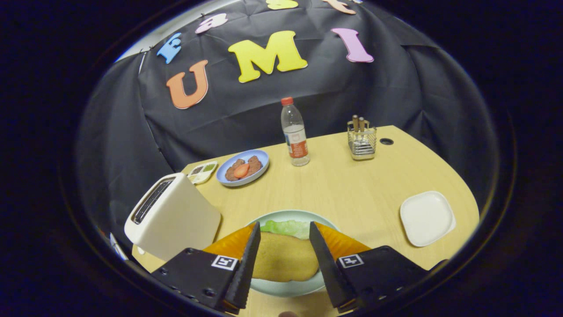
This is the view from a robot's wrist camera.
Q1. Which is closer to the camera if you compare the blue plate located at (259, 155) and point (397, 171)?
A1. point (397, 171)

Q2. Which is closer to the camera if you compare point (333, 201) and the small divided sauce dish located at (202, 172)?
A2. point (333, 201)

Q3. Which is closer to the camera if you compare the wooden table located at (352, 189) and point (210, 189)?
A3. the wooden table located at (352, 189)

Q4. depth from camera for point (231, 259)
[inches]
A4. 2.6 in

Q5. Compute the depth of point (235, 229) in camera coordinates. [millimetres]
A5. 269 mm

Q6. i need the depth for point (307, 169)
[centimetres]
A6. 43.5 cm

